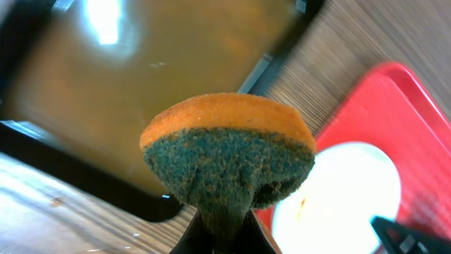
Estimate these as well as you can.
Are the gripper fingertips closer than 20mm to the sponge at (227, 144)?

No.

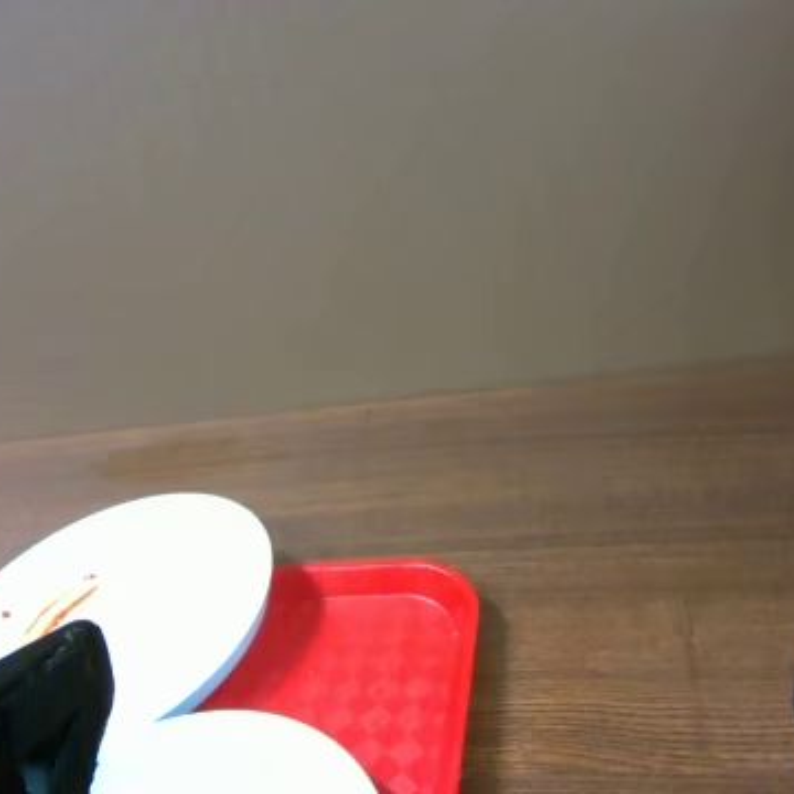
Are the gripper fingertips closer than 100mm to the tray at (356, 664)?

No.

